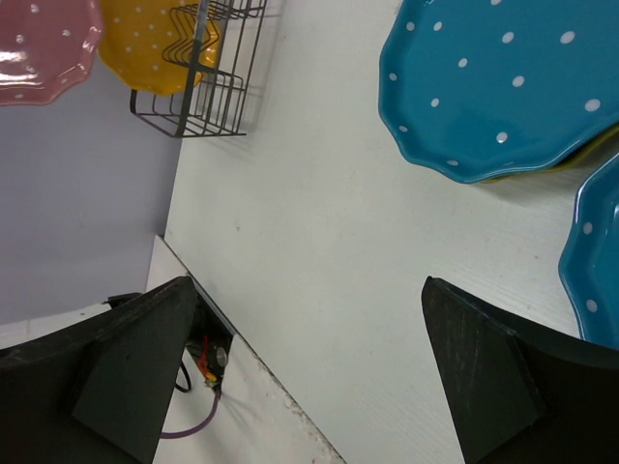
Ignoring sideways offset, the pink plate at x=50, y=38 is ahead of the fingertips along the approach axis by 32 centimeters.
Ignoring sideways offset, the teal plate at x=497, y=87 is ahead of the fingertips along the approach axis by 16 centimeters.
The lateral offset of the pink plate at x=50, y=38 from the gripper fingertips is 26 centimeters to the left.
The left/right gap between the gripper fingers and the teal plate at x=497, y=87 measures 13 centimeters to the right.
